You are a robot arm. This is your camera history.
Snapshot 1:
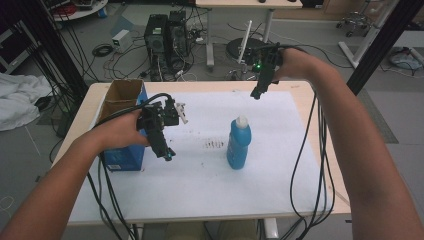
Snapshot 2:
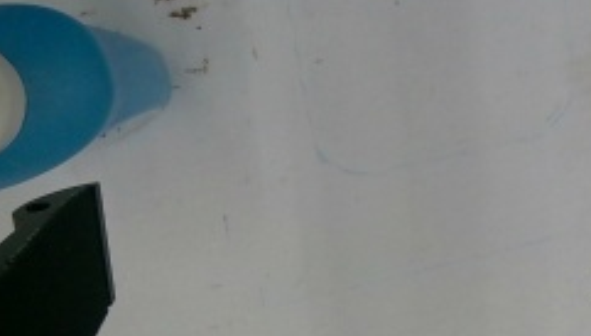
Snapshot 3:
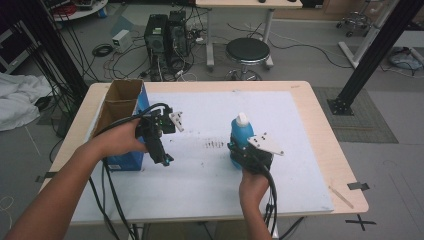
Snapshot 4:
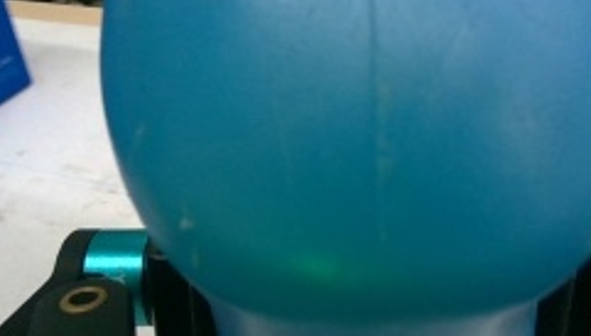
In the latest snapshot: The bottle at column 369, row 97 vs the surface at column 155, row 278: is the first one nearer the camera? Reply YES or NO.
YES

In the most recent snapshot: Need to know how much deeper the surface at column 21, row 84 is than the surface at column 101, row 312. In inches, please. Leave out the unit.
13.2

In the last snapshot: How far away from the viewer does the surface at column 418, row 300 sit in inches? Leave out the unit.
2.1

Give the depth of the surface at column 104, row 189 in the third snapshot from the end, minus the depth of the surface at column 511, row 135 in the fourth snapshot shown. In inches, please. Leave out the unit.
10.8

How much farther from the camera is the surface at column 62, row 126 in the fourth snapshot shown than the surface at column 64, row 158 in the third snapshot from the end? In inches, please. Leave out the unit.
7.7

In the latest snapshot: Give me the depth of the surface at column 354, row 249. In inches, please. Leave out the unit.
2.0

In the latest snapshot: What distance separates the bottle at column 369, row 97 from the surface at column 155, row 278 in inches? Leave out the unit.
1.9

